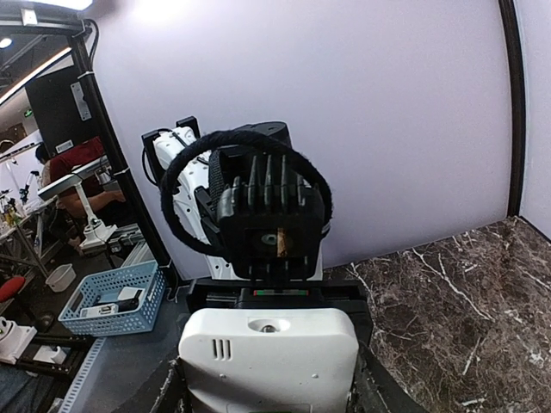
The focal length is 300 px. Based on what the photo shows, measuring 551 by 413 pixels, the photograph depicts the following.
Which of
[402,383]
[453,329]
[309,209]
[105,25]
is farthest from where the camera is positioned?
[105,25]

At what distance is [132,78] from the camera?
573mm

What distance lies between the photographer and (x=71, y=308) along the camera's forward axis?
680 mm

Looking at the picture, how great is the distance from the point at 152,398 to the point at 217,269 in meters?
0.465

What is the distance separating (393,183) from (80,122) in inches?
33.40

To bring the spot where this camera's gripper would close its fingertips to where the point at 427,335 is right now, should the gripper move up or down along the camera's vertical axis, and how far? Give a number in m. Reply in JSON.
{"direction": "down", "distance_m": 0.181}

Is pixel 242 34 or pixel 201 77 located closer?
pixel 242 34

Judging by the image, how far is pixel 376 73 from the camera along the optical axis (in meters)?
0.561

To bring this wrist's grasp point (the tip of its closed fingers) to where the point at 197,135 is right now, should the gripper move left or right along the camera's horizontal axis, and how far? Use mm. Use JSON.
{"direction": "left", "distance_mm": 116}

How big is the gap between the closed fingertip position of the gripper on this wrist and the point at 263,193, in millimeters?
58

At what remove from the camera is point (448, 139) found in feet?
2.021

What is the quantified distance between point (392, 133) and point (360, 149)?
0.085 metres

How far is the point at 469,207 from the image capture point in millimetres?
688

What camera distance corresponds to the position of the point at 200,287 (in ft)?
0.544

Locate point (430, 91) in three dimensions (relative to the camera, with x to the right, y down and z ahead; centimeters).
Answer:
(37.2, -26.4, 56.9)

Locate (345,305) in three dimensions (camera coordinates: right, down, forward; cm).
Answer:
(4.5, 5.6, 15.8)

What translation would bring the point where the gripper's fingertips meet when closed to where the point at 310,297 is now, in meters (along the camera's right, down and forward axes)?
(0.024, -0.001, 0.066)

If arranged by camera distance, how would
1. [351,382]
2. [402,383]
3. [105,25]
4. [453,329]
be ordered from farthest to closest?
[105,25] > [453,329] > [402,383] > [351,382]

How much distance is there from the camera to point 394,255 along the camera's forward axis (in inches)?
26.45

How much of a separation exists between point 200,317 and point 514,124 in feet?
2.888

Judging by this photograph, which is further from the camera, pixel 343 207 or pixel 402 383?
pixel 343 207

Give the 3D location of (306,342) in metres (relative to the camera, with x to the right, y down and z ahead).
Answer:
(0.011, 0.039, 0.078)

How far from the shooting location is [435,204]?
68.6 cm

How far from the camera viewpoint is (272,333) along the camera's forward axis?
7.9 cm

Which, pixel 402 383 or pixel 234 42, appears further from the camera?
pixel 234 42

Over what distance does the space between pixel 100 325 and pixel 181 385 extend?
0.739 metres

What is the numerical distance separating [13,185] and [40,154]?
49.5cm
